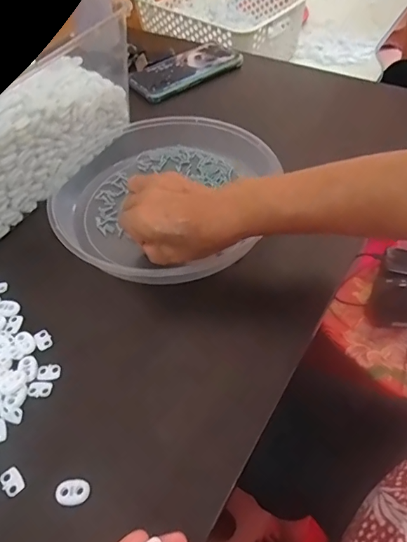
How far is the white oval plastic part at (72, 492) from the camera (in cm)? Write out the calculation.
Opposite edges: (54, 492), (90, 492)
Actual size parallel to the image plane ≈ 2.4 cm
Size in the image = 90 - 54 = 36 px
Focal length ≈ 430 px
Depth = focal length * actual size / size in the image = 430 * 2.4 / 36 = 28.7 cm
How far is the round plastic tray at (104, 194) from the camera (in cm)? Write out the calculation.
Opposite edges: (77, 172), (282, 170)
Actual size parallel to the image plane ≈ 21.7 cm
Size in the image = sqrt((282 - 77)^2 + (172 - 170)^2) = 205 px
Depth = focal length * actual size / size in the image = 430 * 21.7 / 205 = 45.5 cm
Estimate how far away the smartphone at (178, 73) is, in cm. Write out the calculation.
Opposite edges: (138, 93), (235, 50)
Actual size parallel to the image plane ≈ 15.8 cm
Size in the image = sqrt((235 - 138)^2 + (93 - 50)^2) = 106 px
Depth = focal length * actual size / size in the image = 430 * 15.8 / 106 = 64.1 cm
